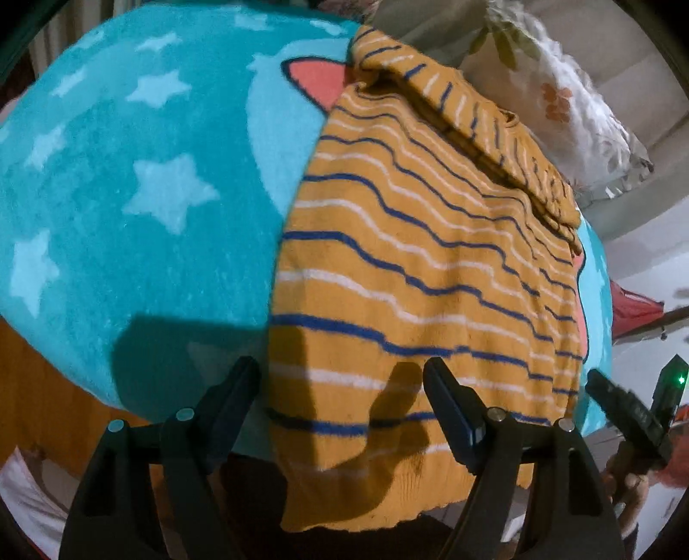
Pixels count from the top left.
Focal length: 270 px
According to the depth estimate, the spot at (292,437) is 0.10 m from the camera.
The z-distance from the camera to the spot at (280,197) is 0.15 m.
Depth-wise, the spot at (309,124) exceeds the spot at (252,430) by 0.06 m.
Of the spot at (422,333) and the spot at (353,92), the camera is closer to the spot at (422,333).
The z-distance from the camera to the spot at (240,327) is 0.12 m.
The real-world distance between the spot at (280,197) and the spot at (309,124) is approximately 0.07 m.
